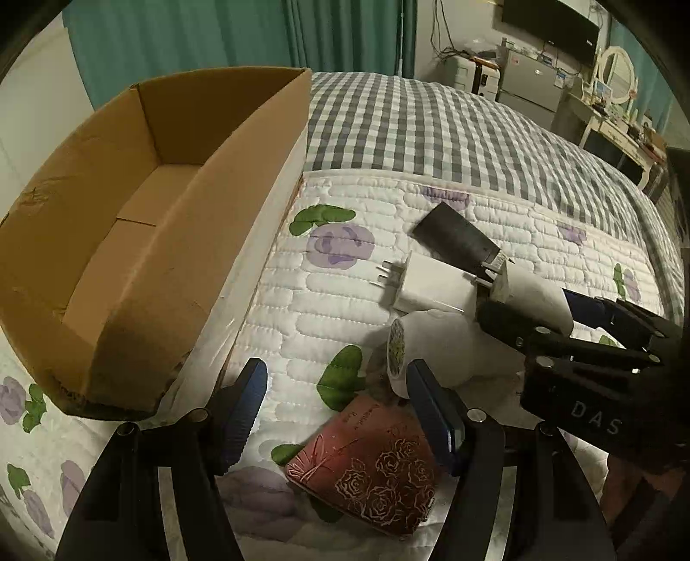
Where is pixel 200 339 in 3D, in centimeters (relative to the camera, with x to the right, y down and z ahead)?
(-5.5, 1.8, 9.8)

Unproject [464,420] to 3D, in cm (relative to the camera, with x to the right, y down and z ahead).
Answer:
(4.2, 4.0, 7.2)

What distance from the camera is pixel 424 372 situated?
3.93 inches

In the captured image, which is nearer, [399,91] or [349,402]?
[349,402]

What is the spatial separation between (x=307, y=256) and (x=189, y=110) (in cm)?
17.6

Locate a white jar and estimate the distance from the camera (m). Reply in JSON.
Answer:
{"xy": [427, 350], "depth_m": 0.123}

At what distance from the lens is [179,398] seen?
3.53 inches

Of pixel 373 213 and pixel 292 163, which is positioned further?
pixel 373 213

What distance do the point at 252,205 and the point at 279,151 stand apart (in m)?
0.040

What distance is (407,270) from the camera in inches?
6.42

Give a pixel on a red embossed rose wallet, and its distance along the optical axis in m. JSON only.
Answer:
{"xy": [366, 479], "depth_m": 0.096}

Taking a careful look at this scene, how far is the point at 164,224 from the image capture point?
62mm

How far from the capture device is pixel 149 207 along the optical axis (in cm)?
19.8

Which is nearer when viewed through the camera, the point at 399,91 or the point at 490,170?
the point at 490,170

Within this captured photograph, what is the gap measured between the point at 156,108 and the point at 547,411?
1.121 feet

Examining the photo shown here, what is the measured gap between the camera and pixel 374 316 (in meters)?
0.168

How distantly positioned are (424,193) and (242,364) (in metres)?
0.192

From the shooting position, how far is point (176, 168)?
0.727 feet

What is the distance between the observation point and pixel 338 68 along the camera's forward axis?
145.6 centimetres
